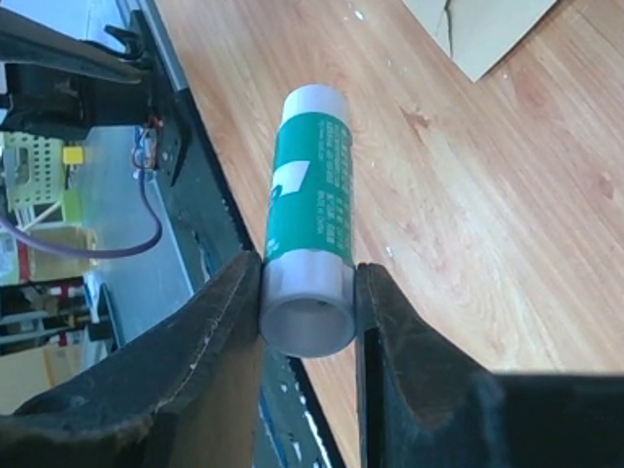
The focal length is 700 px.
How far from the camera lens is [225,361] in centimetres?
10.0

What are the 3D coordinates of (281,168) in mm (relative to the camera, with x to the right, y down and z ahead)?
(-7, -15, 159)

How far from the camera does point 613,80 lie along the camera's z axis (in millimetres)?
229

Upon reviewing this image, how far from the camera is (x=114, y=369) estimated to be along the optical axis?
0.289 feet

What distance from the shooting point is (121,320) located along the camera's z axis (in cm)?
94.4

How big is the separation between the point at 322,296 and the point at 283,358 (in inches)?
14.78

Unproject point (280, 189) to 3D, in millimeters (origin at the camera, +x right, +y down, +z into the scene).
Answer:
(-7, -10, 152)

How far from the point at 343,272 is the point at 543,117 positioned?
0.16m

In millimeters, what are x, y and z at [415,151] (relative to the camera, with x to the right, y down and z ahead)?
(50, -40, 333)

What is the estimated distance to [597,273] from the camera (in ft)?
0.81

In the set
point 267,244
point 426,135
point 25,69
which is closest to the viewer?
point 267,244

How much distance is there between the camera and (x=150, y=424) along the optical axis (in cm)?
6.6

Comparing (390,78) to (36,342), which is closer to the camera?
(390,78)

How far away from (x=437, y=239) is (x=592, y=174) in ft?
0.31

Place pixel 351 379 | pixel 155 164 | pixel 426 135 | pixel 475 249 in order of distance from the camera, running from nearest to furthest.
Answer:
pixel 475 249, pixel 426 135, pixel 351 379, pixel 155 164

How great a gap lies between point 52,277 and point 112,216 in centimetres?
16.7

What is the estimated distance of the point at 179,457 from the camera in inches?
2.91

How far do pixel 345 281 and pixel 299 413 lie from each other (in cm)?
36.3

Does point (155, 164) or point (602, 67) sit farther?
point (155, 164)

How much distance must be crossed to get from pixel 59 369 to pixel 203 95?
405.7 centimetres

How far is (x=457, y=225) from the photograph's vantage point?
311 mm

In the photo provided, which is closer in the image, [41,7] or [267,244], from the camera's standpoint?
[267,244]

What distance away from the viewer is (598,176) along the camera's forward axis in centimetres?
23.9
